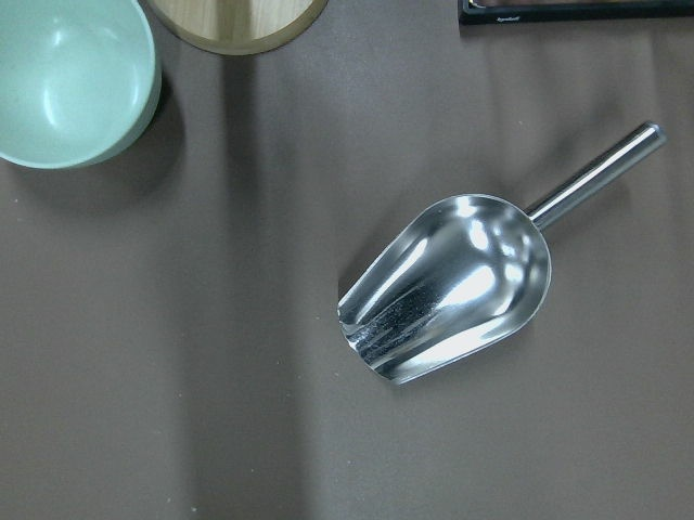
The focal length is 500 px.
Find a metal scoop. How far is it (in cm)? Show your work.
Pixel: (461, 278)
Edges: (484, 195), (539, 306)
Apparent span = sqrt((539 - 484)**2 + (306 - 195)**2) = 124 px
Actual span ~ 7.9 cm
Depth = focal length * actual span / apparent span = 500 * 7.9 / 124 = 31.9 cm
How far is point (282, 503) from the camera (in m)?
0.360
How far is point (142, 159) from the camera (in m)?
0.369
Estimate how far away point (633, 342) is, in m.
0.355
